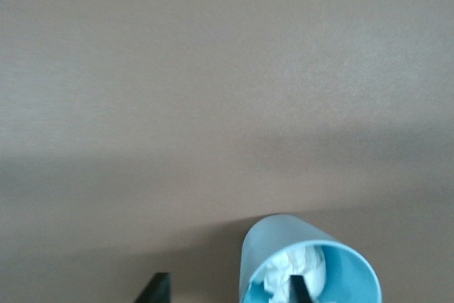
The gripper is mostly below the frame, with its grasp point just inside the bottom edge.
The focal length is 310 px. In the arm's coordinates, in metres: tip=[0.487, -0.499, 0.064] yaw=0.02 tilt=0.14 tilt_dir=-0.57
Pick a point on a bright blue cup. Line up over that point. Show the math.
Bright blue cup: at (352, 286)
Spot straight below the gripper: (223, 249)
Offset right in the image ~ 0.076 m
Offset up in the image ~ -0.005 m
Image right, in the arm's axes = (cos(yaw), sin(yaw)) = (cos(0.02), sin(0.02)) = (1.000, 0.020)
Image up, in the arm's axes = (-sin(yaw), cos(yaw)) = (-0.020, 1.000)
Move = offset right * image right + offset up * image up = 0.076 * (1.000, 0.020) + (-0.005) * (-0.020, 1.000) = (0.076, -0.003) m
Target = tip + move = (0.487, -0.499) + (0.076, -0.003) = (0.563, -0.502) m
Distance to move = sqrt(0.076**2 + (-0.003)**2) = 0.076 m
Lined up before moving (within 0.02 m)? 0.076 >= 0.02, so no
